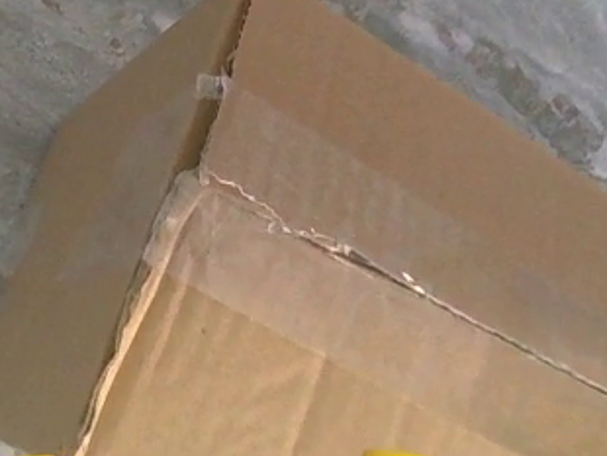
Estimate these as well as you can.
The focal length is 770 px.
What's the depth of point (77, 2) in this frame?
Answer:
roughly 33.6 centimetres
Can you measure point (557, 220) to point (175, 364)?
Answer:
roughly 13.1 centimetres
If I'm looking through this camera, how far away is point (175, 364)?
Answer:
roughly 16.1 centimetres
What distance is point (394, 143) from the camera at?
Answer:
roughly 20.4 centimetres
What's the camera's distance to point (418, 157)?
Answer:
roughly 20.8 centimetres
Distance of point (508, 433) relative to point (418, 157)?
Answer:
roughly 7.7 centimetres
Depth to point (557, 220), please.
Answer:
roughly 23.8 centimetres
